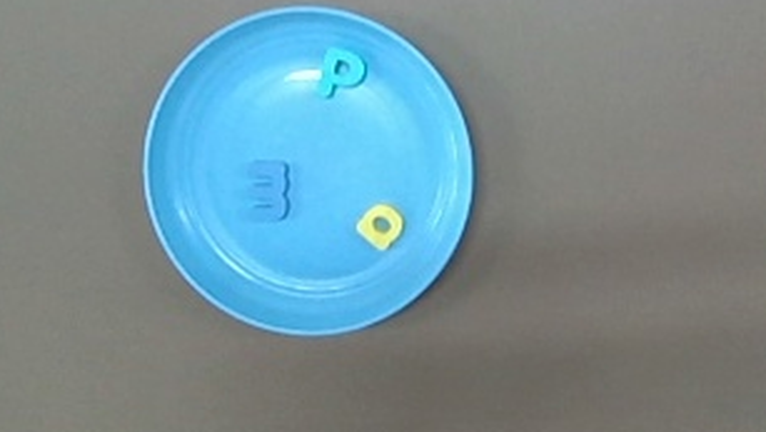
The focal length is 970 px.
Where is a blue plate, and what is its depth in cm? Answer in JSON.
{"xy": [310, 153], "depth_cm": 59.4}
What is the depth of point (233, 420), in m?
0.611
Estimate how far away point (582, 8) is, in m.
0.590
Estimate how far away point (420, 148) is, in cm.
59.0
